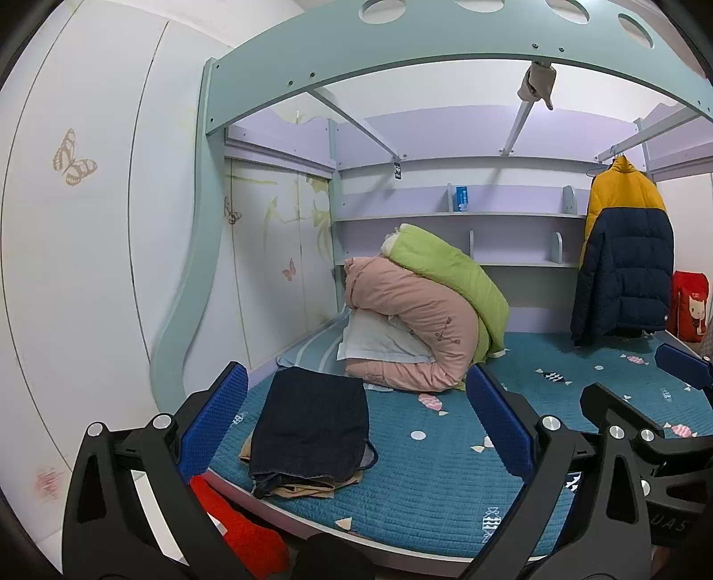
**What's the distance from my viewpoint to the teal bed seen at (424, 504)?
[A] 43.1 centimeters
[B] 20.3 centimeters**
A

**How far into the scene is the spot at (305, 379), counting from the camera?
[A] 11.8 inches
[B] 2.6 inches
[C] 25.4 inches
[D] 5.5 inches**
C

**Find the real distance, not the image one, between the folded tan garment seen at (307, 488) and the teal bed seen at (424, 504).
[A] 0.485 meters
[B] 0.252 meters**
B

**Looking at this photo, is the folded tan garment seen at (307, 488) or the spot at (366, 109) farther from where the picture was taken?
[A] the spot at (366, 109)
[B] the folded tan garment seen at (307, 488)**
A

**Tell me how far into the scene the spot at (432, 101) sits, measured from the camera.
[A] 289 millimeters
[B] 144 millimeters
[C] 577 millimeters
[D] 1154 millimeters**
D

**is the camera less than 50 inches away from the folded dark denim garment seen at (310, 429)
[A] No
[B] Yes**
B

